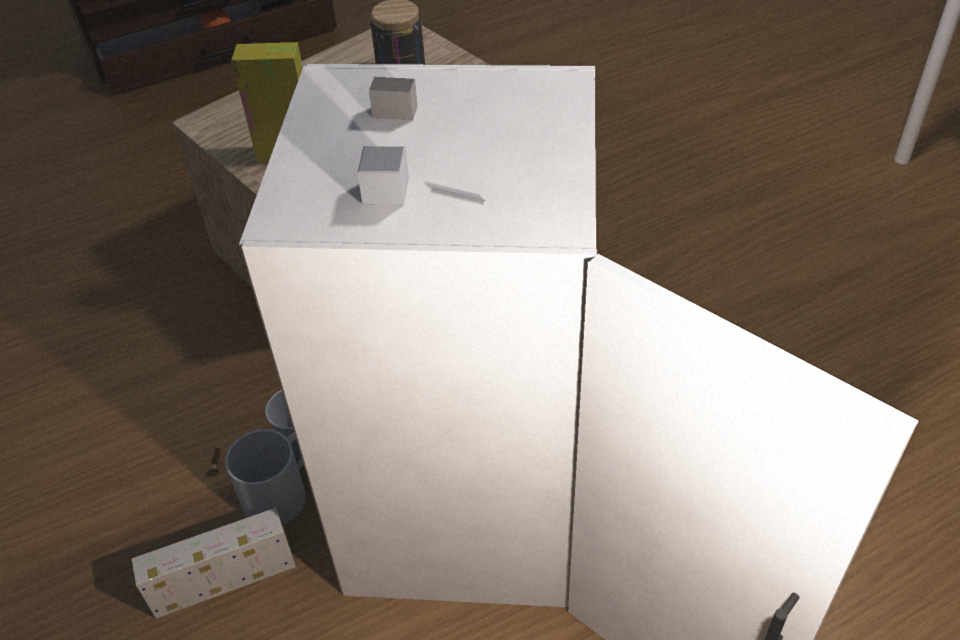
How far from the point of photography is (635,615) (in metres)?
1.142

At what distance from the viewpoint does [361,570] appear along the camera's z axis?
1.247 metres

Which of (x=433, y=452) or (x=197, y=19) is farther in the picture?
(x=197, y=19)

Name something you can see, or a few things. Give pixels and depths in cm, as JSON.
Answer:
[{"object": "box", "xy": [213, 563], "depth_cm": 125.4}]

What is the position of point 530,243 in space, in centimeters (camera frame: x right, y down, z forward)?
(4.3, -6.5, 83.4)

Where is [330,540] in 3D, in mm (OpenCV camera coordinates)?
(-183, 271, 1198)

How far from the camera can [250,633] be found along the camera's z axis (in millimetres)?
1269

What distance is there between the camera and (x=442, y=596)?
4.205ft

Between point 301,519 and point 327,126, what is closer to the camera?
point 327,126

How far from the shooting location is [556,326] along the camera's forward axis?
0.888m

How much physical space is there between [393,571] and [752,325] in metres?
0.734

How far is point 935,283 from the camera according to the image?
1.655 m

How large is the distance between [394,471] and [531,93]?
43.2cm

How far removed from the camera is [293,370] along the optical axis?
37.90 inches

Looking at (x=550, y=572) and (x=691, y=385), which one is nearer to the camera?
(x=691, y=385)

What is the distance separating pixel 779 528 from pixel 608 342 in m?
0.220

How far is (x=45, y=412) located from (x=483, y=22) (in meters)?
1.332

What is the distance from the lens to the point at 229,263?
5.717ft
